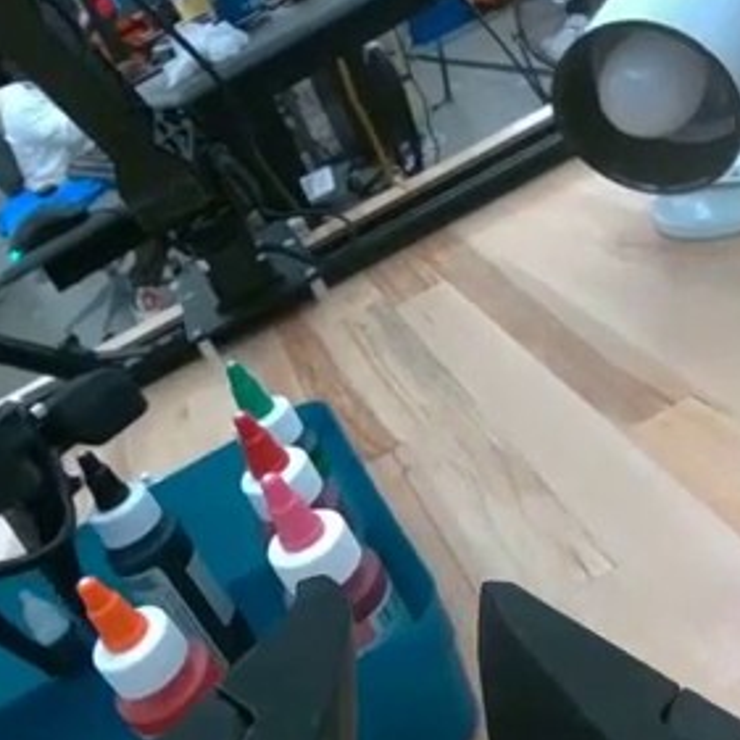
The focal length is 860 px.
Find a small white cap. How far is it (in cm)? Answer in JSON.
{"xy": [140, 670], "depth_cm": 25.9}
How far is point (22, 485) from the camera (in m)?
0.307
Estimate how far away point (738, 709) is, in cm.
26.9
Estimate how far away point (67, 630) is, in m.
0.396
